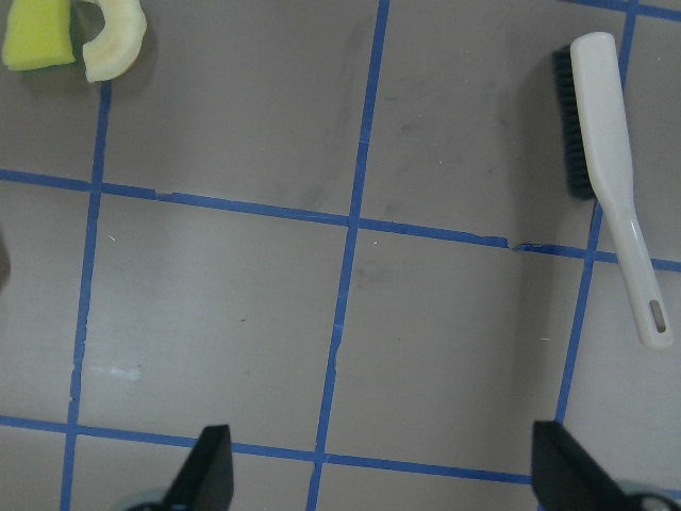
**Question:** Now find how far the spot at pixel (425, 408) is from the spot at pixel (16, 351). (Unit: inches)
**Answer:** The distance is about 15.9 inches.

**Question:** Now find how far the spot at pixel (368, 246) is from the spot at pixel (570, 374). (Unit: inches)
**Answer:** The distance is about 9.7 inches.

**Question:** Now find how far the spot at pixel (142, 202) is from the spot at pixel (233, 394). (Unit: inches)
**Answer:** The distance is about 8.1 inches.

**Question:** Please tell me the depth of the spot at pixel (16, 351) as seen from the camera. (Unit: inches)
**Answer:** Roughly 18.6 inches.

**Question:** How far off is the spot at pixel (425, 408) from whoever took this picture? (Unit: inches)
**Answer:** 19.6 inches or so.

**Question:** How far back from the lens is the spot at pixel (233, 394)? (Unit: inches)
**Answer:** Looks like 19.2 inches.

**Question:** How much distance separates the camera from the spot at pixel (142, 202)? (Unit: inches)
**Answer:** 18.3 inches, roughly.

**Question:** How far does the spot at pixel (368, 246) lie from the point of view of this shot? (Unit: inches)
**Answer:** That's 18.9 inches.

